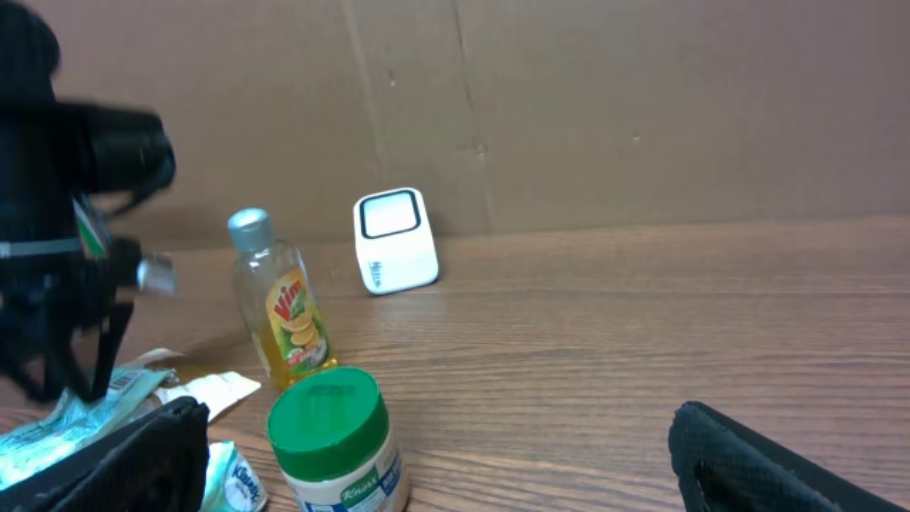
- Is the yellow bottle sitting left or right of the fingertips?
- left
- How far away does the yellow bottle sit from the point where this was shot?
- 37.0 cm
